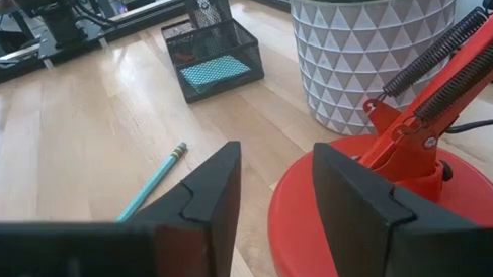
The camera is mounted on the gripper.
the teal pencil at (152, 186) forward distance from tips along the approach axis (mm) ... 151
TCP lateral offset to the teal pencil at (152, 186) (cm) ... 9.7 to the left
